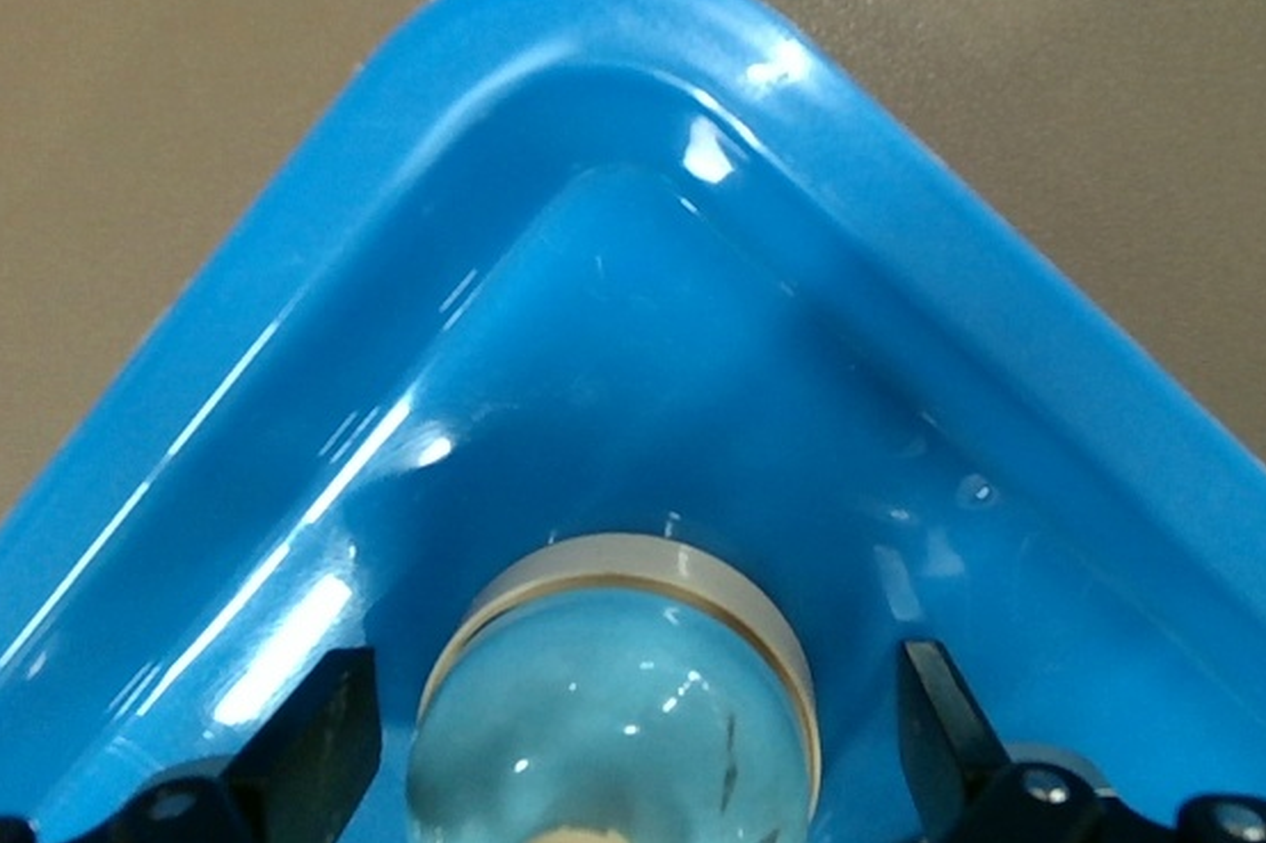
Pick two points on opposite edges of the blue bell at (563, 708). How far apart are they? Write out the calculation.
True span ≈ 5.8 cm
Opposite edges: (419, 708), (814, 708)
Span in pixels = 814 − 419 = 395 px
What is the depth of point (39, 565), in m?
0.115
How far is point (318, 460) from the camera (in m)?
0.140
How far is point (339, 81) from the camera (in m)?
0.141
